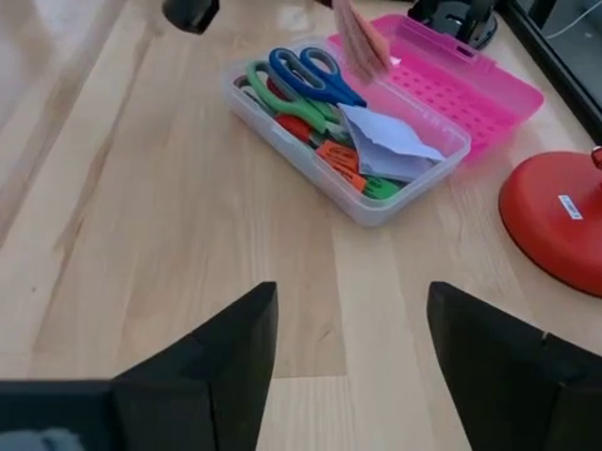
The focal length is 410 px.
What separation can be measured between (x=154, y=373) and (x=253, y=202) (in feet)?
0.90

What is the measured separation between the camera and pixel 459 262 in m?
0.31

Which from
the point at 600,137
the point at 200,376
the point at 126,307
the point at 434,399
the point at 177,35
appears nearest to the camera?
the point at 200,376

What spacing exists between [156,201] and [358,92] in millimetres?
216

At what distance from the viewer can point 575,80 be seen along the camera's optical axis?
470mm

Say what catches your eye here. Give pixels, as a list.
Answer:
- clear plastic box (348, 149)

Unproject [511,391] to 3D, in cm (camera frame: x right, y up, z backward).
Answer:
(3.6, -2.8, -6.8)

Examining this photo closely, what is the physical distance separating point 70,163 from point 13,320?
140 millimetres

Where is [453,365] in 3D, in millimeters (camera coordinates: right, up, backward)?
(34, -31, -89)

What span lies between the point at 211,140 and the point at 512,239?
27.4 cm

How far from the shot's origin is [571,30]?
2605 mm

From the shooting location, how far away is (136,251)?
291 mm

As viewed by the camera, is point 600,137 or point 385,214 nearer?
point 385,214

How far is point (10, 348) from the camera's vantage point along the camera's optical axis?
9.54 inches

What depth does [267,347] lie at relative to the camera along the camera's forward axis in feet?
0.30

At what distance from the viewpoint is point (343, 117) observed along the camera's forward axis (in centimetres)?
36.6

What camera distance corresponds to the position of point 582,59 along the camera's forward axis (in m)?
2.36

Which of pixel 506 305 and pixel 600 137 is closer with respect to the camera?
pixel 506 305
